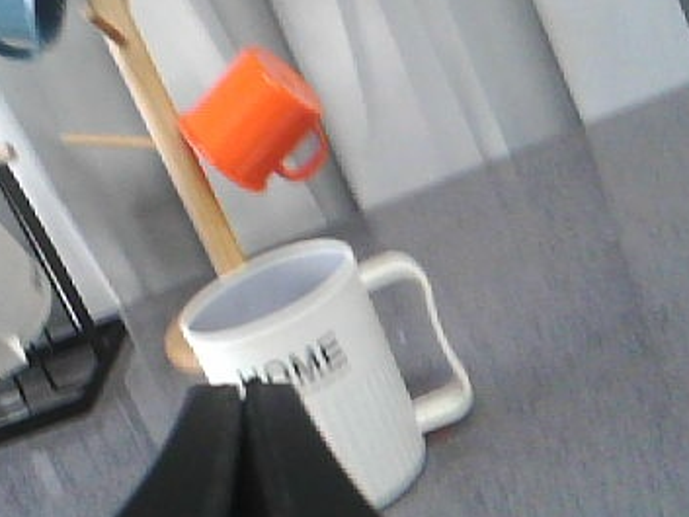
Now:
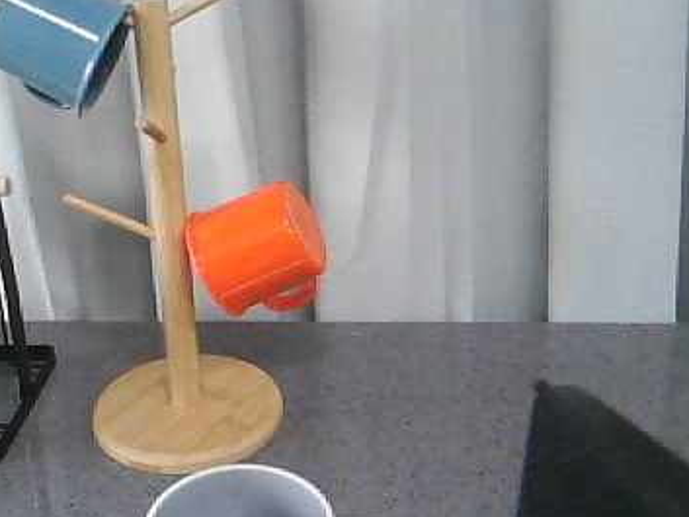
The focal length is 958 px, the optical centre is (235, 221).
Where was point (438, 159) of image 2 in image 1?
[409, 0]
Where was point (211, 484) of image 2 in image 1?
[245, 285]
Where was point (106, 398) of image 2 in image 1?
[172, 329]
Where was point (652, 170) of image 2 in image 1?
out of view
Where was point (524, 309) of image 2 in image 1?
[558, 125]
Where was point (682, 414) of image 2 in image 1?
out of view
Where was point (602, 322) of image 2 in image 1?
[636, 103]
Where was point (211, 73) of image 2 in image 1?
[170, 0]
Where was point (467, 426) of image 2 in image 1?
[521, 221]
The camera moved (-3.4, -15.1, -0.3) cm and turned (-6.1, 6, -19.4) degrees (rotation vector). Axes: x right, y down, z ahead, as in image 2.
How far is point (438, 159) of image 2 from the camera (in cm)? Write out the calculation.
Same point in image 1: (409, 0)
Lens distortion: small
Corrected for the turn = (409, 0) rotated by (6.1, -6, 19.4) degrees = (393, -49)
Parallax in y = -49 - 159 = -208 px
Pixels from centre = -49 - 221 = -270 px
Depth = (focal length * move down - pixels from centre * move ahead) / parallax = (958 * (-15.1) - (-270) * (-0.3)) / (-208) = (-14465.8 - 81) / (-208) = -14546.8 / (-208) = 69.9 cm
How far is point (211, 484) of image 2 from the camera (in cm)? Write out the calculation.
Same point in image 1: (245, 285)
Lens distortion: small
Corrected for the turn = (245, 285) rotated by (6.1, -6, 19.4) degrees = (141, 168)
Parallax in y = 168 - 484 = -316 px
Pixels from centre = 168 - 221 = -53 px
Depth = (focal length * move down - pixels from centre * move ahead) / parallax = (958 * (-15.1) - (-53) * (-0.3)) / (-316) = (-14465.8 - 15.9) / (-316) = -14481.7 / (-316) = 45.8 cm
